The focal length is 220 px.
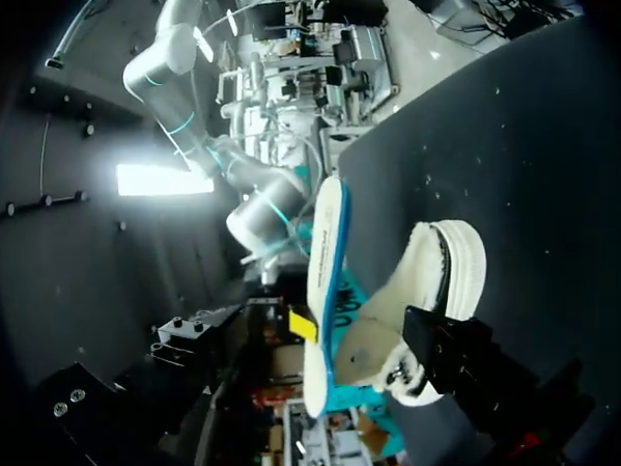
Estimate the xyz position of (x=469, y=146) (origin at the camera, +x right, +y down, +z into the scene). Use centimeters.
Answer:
(13.9, -7.7, 14.6)

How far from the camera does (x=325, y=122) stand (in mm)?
1285

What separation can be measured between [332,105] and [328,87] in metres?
0.289

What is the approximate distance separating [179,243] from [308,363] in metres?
3.604

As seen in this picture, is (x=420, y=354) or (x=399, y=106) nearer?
(x=420, y=354)

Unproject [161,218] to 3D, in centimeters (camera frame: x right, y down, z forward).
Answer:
(-219.6, -21.3, 267.4)

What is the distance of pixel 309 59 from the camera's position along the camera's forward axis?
160.4cm

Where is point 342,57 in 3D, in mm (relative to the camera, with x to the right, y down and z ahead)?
(247, -1484, 1403)

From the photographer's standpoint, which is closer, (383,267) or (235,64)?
(383,267)

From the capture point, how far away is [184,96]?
43.5cm

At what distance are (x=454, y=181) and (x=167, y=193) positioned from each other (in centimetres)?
266.7

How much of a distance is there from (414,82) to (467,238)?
1569mm

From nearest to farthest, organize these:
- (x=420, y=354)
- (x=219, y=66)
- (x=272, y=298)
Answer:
1. (x=420, y=354)
2. (x=272, y=298)
3. (x=219, y=66)

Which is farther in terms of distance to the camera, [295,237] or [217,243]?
[217,243]

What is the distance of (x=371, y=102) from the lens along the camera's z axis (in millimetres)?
1824

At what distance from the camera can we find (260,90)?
150.4 centimetres

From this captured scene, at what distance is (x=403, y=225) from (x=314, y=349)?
0.720 feet

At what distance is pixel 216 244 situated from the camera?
168.98 inches

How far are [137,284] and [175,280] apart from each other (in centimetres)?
83.9

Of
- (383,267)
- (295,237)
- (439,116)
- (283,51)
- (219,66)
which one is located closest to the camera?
(439,116)

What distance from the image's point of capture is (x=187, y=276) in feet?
10.669

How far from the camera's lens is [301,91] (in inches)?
129.98

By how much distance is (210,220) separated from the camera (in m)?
4.141
